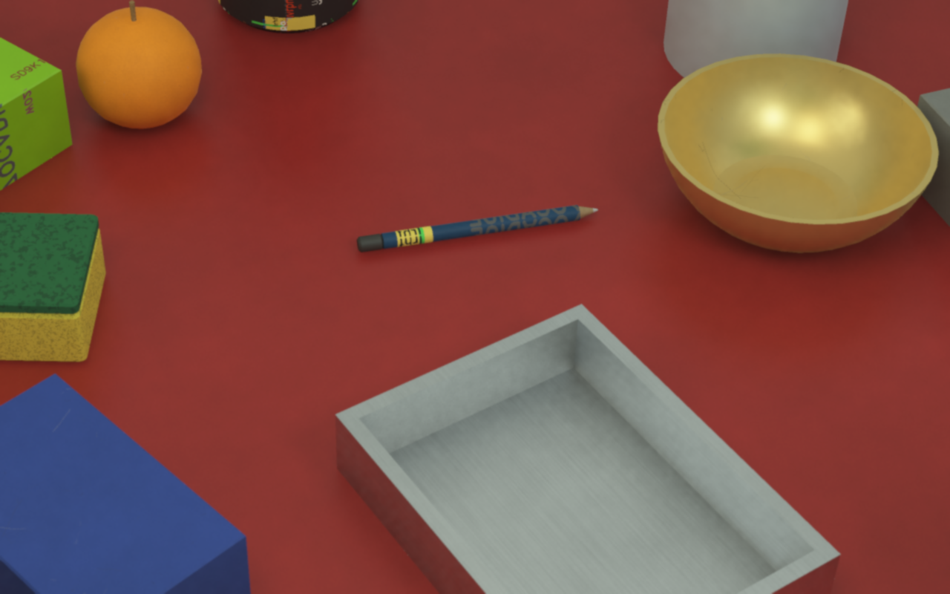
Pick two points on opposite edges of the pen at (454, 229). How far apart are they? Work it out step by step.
True size ≈ 11.6 cm
Edge pixels: (357, 244), (597, 209)
Apparent size = √((597 − 357)² + (244 − 209)²) = 243 px
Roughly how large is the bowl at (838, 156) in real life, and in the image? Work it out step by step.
True size ≈ 12.6 cm
Edge pixels: (661, 143), (937, 164)
Apparent size = √((937 − 661)² + (164 − 143)²) = 277 px
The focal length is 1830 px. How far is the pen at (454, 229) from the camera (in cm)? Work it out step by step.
Depth = focal length × true size / apparent size = 1830 × 11.6 / 243 = 87.4 cm
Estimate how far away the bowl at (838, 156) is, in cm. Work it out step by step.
Depth = focal length × true size / apparent size = 1830 × 12.6 / 277 = 83.2 cm
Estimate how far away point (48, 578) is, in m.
0.633
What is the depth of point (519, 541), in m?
0.715
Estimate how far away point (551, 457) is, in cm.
74.9
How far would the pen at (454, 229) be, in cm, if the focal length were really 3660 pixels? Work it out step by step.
Depth = focal length × true size / apparent size = 3660 × 11.6 / 243 = 174.7 cm
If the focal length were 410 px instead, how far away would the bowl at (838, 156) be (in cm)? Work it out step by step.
Depth = focal length × true size / apparent size = 410 × 12.6 / 277 = 18.6 cm
